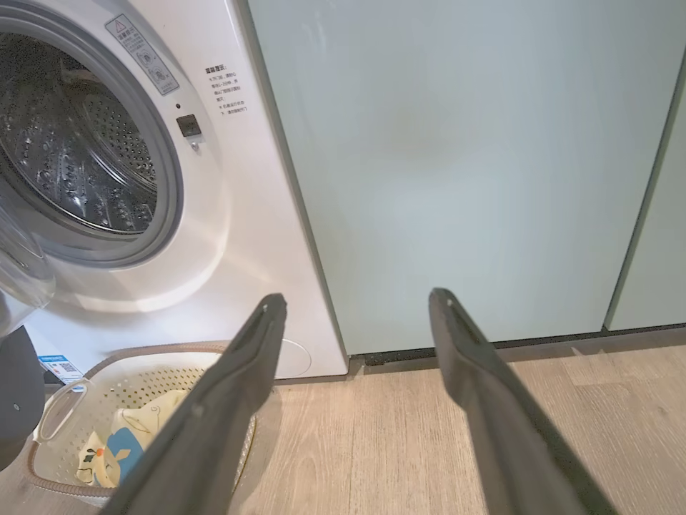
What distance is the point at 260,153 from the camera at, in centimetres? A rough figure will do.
40 centimetres
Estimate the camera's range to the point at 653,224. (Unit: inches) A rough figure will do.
17 inches
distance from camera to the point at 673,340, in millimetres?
588 millimetres
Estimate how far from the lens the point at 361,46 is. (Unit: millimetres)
332 millimetres
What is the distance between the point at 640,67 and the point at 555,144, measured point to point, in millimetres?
105 millimetres
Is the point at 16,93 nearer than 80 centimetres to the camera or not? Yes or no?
yes
